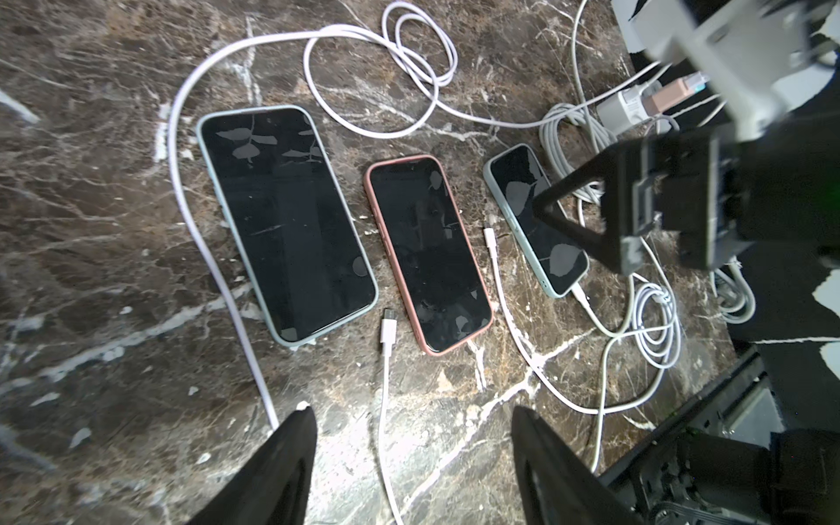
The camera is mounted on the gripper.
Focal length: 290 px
The TCP, moving up or down in the tool frame to center on the large green-cased phone near <287, 223>, needs to go 1.6 cm up.
The sideways correction needed to align the end effector with the pink-cased phone near <428, 253> is 1.3 cm to the right.
The large green-cased phone near <287, 223> appears at a camera distance of 19.9 cm.
Aligning the TCP with the large green-cased phone near <287, 223> requires a shift to the left.
